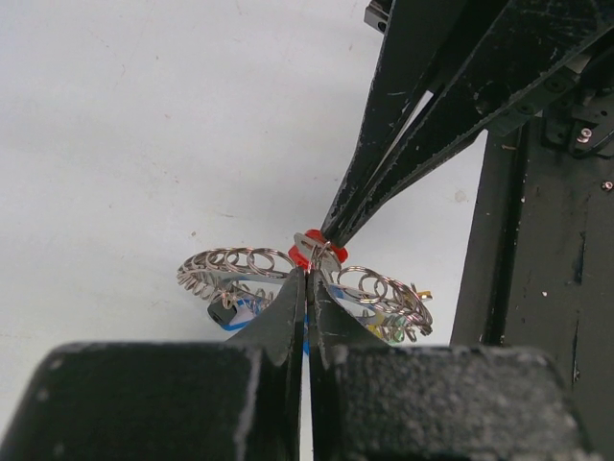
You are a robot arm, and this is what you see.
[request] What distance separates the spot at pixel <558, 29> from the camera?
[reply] Approx. 8.4cm.
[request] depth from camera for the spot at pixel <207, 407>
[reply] Approx. 3.2cm.
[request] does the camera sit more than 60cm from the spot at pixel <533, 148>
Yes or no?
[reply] No.
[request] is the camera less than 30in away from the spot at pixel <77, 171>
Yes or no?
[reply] Yes.
